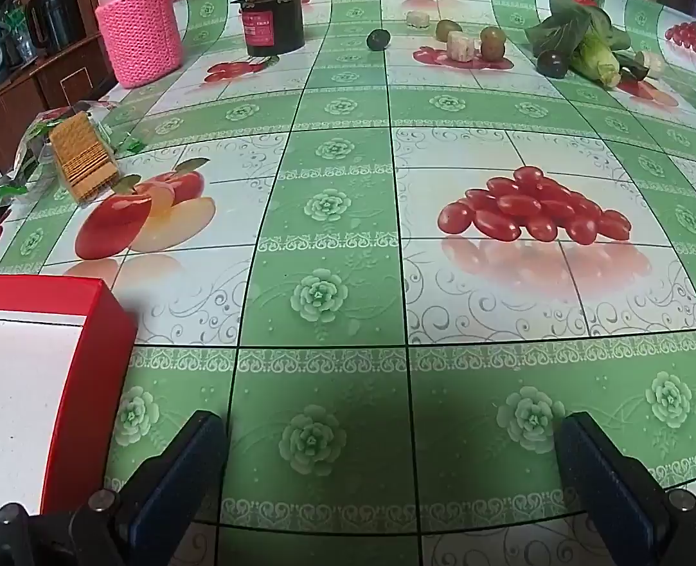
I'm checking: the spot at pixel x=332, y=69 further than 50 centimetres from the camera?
No
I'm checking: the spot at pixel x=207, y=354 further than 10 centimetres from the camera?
Yes
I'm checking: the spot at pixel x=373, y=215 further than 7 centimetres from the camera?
Yes
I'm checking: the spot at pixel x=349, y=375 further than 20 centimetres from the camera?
No
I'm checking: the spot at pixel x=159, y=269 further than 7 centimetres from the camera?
Yes
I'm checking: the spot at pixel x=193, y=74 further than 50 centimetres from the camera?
No
